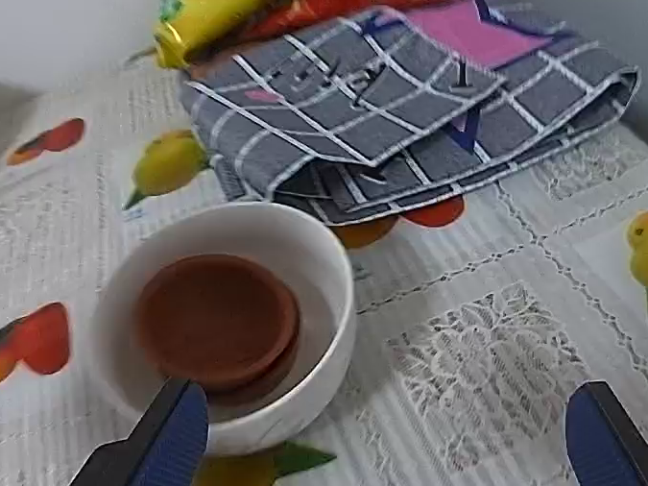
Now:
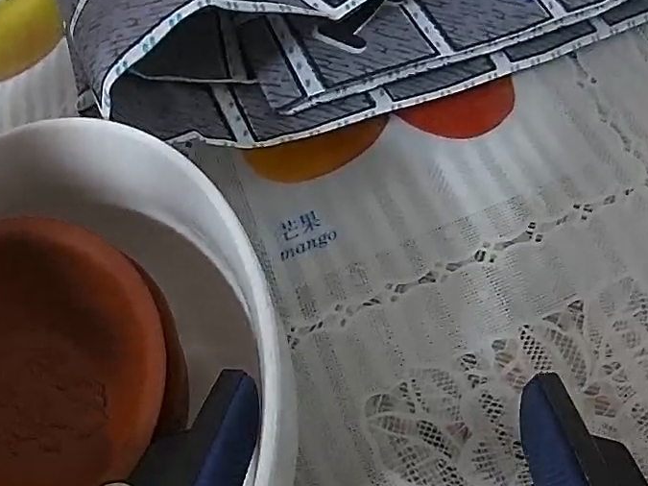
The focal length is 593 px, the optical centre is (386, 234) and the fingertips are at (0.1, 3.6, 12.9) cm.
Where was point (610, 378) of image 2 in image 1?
[504, 325]
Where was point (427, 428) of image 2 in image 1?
[415, 351]
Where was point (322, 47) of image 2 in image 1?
[364, 180]
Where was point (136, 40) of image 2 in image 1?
[281, 171]
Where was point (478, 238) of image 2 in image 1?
[442, 271]
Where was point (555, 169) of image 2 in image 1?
[483, 239]
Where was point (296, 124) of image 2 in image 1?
[352, 217]
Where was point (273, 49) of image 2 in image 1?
[339, 181]
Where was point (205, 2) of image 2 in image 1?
[313, 155]
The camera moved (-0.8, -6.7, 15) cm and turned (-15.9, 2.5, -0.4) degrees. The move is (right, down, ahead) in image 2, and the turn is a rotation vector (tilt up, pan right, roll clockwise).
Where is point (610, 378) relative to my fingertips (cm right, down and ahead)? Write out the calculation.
Match in image 1: (504, 325)
Lens distortion: large, but it has little effect on this depth
Without the rotation = (504, 325) rotated by (15.9, -2.5, 0.4) degrees = (477, 160)
Shift in y = 160 - 378 = -218 px
Pixels from centre = 160 - 234 = -74 px
Depth = (focal length * move down - pixels from centre * move ahead) / shift = (593 * (-6.7) - (-74) * 15) / (-218) = (-3973.1 - (-1110)) / (-218) = -2863.1 / (-218) = 13.1 cm
Right of the camera ~ 5.3 cm
Down from the camera ~ 3.4 cm
From the fingertips = (right, down, depth) - fingertips = (5.3, 3.4, 13.1) - (0.1, 3.6, 12.9) = (5.2, -0.2, 0.2) cm
Between the fingers? no
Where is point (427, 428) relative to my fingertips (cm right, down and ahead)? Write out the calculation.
Match in image 1: (415, 351)
Lens distortion: small
Without the rotation = (415, 351) rotated by (15.9, -2.5, 0.4) degrees = (388, 185)
Shift in y = 185 - 428 = -243 px
Pixels from centre = 185 - 234 = -49 px
Depth = (focal length * move down - pixels from centre * move ahead) / shift = (593 * (-6.7) - (-49) * 15) / (-243) = (-3973.1 - (-735)) / (-243) = -3238.1 / (-243) = 13.3 cm
Right of the camera ~ 1.0 cm
Down from the camera ~ 4.5 cm
From the fingertips = (right, down, depth) - fingertips = (1.0, 4.5, 13.3) - (0.1, 3.6, 12.9) = (0.9, 0.9, 0.4) cm
Between the fingers? yes
